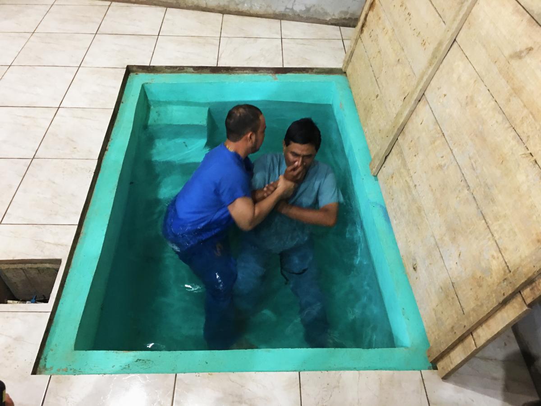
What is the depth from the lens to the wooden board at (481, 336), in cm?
125.8
